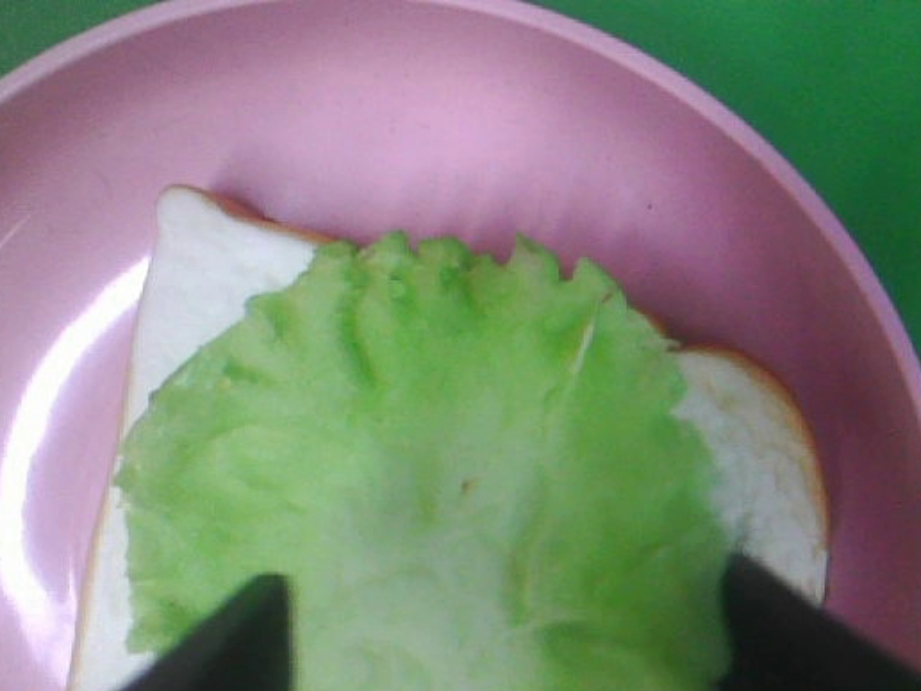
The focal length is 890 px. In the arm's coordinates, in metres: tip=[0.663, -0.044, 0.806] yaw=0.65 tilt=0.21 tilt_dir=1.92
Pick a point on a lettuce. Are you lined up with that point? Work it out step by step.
Lettuce: at (434, 465)
Where the gripper would land: (471, 548)
Error right in the picture ≈ -0.006 m
Error up in the picture ≈ 0.013 m
Picture right, in the arm's axes = (cos(yaw), sin(yaw)) = (cos(0.65), sin(0.65)) = (0.796, 0.605)
Picture up, in the arm's axes = (-sin(yaw), cos(yaw)) = (-0.605, 0.796)
Move = error right * picture right + error up * picture up = -0.006 * (0.796, 0.605) + 0.013 * (-0.605, 0.796) = (-0.013, 0.007) m
Goal = tip + move = (0.663, -0.044) + (-0.013, 0.007) = (0.650, -0.037) m
Length of the move = sqrt((-0.013)^2 + 0.007^2) = 0.015 m
Lined up (within 0.02 m)? 0.015 < 0.02, so yes
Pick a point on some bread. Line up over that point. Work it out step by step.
Bread: at (200, 270)
Where the gripper would land: (471, 548)
Error right in the picture ≈ -0.046 m
Error up in the picture ≈ 0.045 m
Picture right, in the arm's axes = (cos(yaw), sin(yaw)) = (cos(0.65), sin(0.65)) = (0.796, 0.605)
Picture up, in the arm's axes = (-sin(yaw), cos(yaw)) = (-0.605, 0.796)
Move = error right * picture right + error up * picture up = -0.046 * (0.796, 0.605) + 0.045 * (-0.605, 0.796) = (-0.064, 0.008) m
Goal = tip + move = (0.663, -0.044) + (-0.064, 0.008) = (0.599, -0.036) m
Length of the move = sqrt((-0.064)^2 + 0.008^2) = 0.064 m
Lined up before moving (within 0.02 m)? 0.064 >= 0.02, so no
